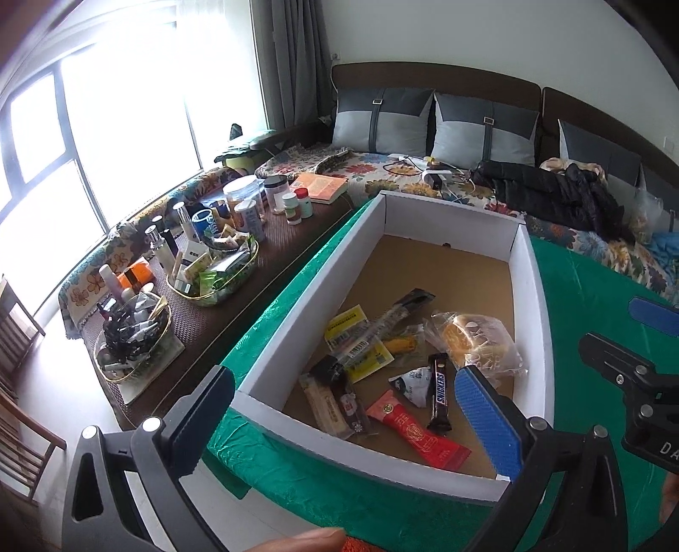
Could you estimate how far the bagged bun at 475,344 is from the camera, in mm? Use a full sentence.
The distance from the camera to the bagged bun at 475,344 is 291 mm.
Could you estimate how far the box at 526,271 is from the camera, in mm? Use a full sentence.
The distance from the camera to the box at 526,271 is 359 mm.
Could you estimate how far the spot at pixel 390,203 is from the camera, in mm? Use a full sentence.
The distance from the camera to the spot at pixel 390,203 is 532 mm.
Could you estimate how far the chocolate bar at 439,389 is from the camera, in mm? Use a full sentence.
The distance from the camera to the chocolate bar at 439,389 is 305 mm.
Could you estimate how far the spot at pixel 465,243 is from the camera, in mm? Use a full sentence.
The distance from the camera to the spot at pixel 465,243 is 515 mm.
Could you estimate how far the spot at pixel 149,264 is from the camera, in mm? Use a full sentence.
The distance from the camera to the spot at pixel 149,264 is 667 mm.
